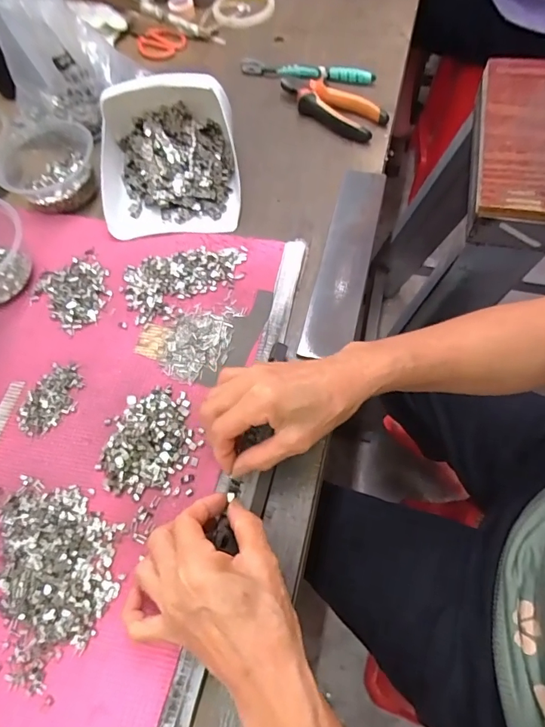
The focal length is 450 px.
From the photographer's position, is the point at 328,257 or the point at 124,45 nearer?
the point at 328,257

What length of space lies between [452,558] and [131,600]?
324 mm

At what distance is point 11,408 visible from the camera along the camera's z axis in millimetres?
412

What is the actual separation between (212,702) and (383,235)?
4.331 ft

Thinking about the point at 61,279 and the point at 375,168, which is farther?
the point at 375,168

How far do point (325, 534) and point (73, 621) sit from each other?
0.984 feet

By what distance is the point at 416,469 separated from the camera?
1.042 metres

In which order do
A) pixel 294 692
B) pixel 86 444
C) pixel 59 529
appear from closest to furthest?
pixel 294 692
pixel 59 529
pixel 86 444

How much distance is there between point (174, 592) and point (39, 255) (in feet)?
1.269

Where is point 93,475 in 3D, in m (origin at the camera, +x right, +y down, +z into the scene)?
(-0.151, 0.095, 0.377)

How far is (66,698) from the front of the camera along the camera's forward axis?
308 millimetres

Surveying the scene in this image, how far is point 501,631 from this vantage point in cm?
38.3

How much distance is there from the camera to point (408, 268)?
1.146 metres

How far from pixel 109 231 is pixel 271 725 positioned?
18.41 inches

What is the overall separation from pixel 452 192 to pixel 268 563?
0.849 m

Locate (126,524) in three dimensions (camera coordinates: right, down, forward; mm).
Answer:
(-116, 128, 357)

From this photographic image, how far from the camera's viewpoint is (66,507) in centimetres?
36.2

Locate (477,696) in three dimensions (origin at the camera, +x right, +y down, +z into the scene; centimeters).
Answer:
(19.3, 31.4, 42.0)

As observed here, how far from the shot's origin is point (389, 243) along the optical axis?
1045mm

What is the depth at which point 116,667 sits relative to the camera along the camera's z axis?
313 mm

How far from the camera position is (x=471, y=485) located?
0.559 m

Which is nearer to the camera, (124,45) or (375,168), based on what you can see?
(375,168)

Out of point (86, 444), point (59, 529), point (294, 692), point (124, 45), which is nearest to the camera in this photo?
point (294, 692)
